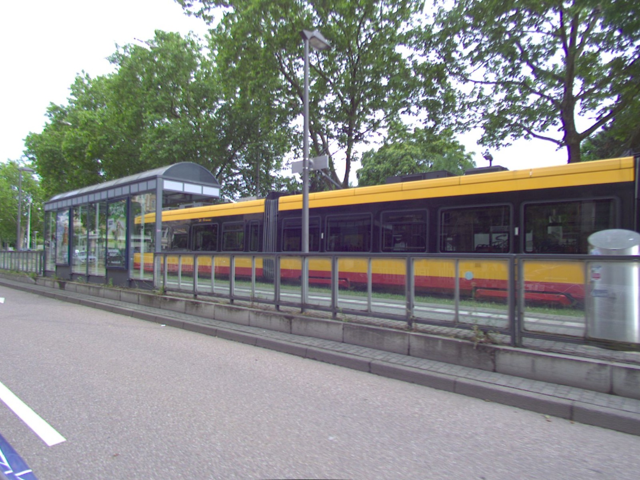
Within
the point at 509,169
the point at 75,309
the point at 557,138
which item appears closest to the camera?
the point at 75,309

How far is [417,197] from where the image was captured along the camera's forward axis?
11.2 metres

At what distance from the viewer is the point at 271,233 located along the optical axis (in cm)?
1506

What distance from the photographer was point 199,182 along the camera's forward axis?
33.3 ft

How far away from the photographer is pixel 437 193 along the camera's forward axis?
1087cm

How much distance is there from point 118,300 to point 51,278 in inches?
221

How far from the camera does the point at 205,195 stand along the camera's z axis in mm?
11077

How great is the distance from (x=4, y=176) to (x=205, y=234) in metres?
72.1

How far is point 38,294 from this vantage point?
12022mm

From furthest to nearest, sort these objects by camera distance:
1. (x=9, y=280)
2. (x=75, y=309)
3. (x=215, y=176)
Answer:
(x=9, y=280) → (x=215, y=176) → (x=75, y=309)

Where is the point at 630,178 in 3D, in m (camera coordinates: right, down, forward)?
(6.34, -1.23, 8.35)

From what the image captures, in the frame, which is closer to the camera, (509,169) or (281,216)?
(509,169)

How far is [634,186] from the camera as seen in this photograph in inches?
326

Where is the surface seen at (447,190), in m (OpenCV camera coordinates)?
(3.40, -1.28, 10.74)

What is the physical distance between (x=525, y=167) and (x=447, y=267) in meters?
3.01

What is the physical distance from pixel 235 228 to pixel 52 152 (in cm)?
2619

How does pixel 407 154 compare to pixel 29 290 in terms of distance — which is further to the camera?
pixel 407 154

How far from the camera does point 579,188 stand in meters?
8.86

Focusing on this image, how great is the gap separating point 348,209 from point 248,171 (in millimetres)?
22242

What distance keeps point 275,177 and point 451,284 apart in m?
26.5

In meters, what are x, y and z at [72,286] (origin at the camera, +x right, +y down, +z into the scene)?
(-7.52, 1.37, 11.91)

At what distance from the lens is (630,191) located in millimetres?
8353
